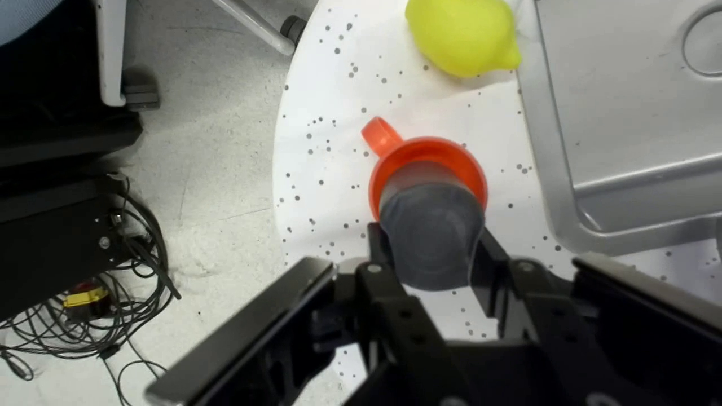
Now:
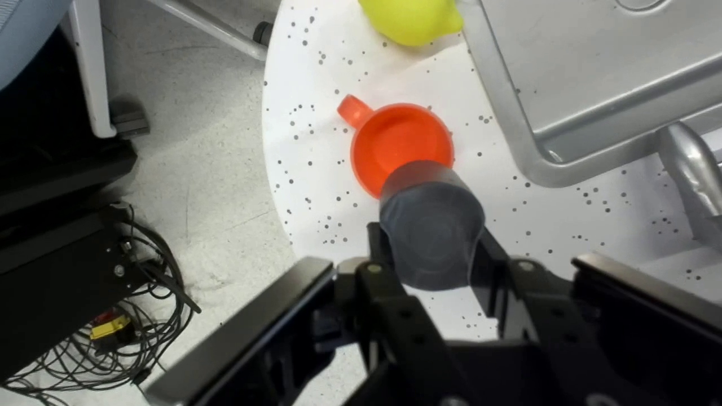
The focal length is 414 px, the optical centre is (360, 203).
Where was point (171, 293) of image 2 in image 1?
[154, 273]
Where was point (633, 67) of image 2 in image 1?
[690, 135]
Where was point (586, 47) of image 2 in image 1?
[642, 104]
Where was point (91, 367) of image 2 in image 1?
[60, 333]
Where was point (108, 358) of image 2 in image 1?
[79, 328]
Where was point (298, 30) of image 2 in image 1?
[332, 35]
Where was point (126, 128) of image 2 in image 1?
[135, 99]
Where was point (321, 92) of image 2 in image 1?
[347, 107]
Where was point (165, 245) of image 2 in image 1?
[156, 224]
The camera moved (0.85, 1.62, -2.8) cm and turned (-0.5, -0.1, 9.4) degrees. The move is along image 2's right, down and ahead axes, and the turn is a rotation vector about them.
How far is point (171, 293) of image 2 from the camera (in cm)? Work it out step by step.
Match in image 1: (154, 273)
Lens distortion: small
With the camera's turn undone = (154, 273) rotated by (0.5, 0.1, -9.4) degrees = (169, 302)
Parallax in y = 302 - 293 = 9 px, too small to triangulate
Depth: about 97.8 cm
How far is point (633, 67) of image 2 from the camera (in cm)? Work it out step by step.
Match in image 1: (690, 135)
Lens distortion: small
With the camera's turn undone = (690, 135) rotated by (0.5, 0.1, -9.4) degrees = (676, 78)
Parallax in x = 676 - 633 = 43 px
Pixels from centre = 676 - 360 = 316 px
Depth = (focal length * move right - pixels from centre * move ahead) / parallax = (414 * 0.85 - 316 * (-2.8)) / 43 = (351.9 - (-884.8)) / 43 = 1236.7 / 43 = 28.8 cm
